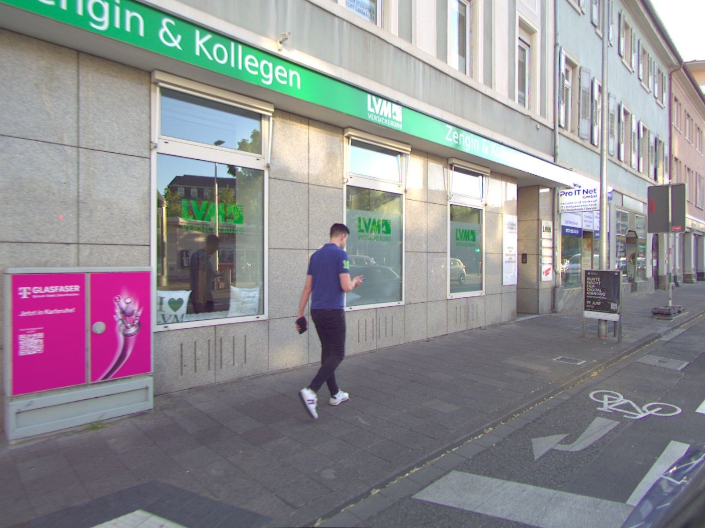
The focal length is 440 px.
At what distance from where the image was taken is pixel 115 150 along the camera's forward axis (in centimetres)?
411

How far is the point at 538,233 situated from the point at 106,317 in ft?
34.6

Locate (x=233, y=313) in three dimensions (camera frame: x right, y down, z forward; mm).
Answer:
(-1451, 574, 5256)

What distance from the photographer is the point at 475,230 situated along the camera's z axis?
9.12 meters

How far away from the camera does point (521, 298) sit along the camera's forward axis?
1191 centimetres

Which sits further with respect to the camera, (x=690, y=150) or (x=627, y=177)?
(x=690, y=150)

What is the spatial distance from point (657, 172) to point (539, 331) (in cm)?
1584

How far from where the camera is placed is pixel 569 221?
13.0 metres

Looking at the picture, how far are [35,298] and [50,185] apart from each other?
102cm

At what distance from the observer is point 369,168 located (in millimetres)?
8368

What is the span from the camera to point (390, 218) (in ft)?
24.0

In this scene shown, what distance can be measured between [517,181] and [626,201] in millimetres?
8099

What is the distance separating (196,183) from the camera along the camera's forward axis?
414 inches

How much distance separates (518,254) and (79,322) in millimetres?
10749

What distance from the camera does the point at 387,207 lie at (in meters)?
7.72

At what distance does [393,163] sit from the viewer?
25.1ft

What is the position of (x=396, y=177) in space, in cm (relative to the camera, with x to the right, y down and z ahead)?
(75, -144, 759)

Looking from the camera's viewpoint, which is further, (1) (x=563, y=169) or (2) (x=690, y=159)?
(2) (x=690, y=159)

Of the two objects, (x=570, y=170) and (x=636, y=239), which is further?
(x=636, y=239)

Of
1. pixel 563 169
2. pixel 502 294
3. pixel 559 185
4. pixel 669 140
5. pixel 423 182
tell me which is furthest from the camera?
pixel 669 140

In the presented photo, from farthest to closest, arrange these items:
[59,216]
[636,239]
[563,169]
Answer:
[636,239]
[563,169]
[59,216]

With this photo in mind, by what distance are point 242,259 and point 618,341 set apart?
6628 millimetres

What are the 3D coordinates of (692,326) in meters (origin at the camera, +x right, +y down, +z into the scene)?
(7.60, 1.35, 10.38)
